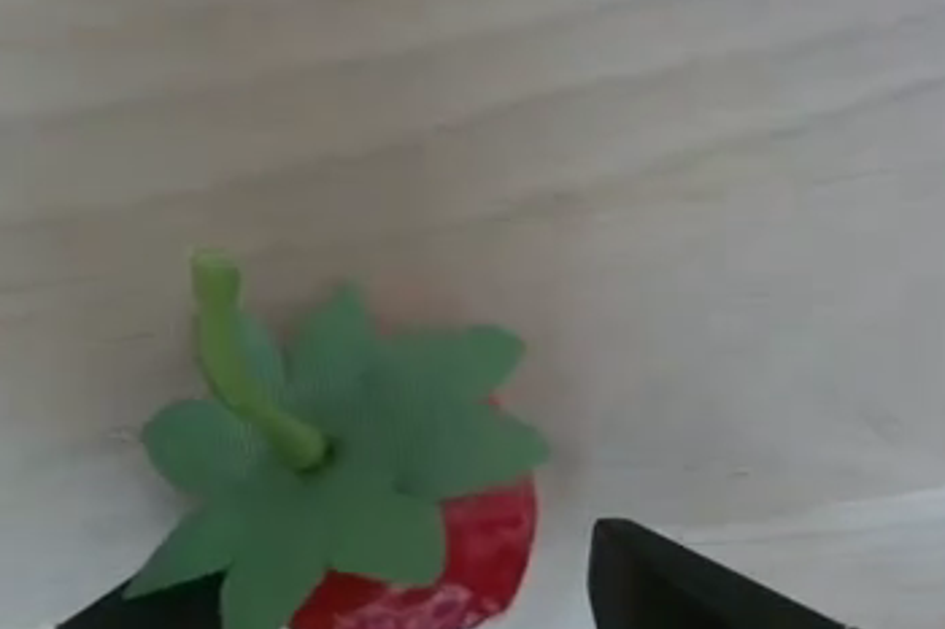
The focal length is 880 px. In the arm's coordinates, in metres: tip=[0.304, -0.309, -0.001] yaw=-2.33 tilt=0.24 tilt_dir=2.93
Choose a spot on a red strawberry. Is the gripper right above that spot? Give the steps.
Red strawberry: at (417, 568)
Spot straight below the gripper: (425, 566)
Gap right in the picture ≈ -0.007 m
Gap up in the picture ≈ 0.021 m
Picture right, in the arm's axes = (cos(yaw), sin(yaw)) = (cos(-2.33), sin(-2.33)) = (-0.688, -0.725)
Picture up, in the arm's axes = (-sin(yaw), cos(yaw)) = (0.725, -0.688)
Move = gap right × picture right + gap up × picture up = -0.007 × (-0.688, -0.725) + 0.021 × (0.725, -0.688) = (0.020, -0.009) m
Target = tip + move = (0.304, -0.309) + (0.020, -0.009) = (0.324, -0.318) m
Distance to move = √(0.020² + (-0.009)²) = 0.022 m
Lined up (within 0.02 m)? 0.022 ≥ 0.02, so no
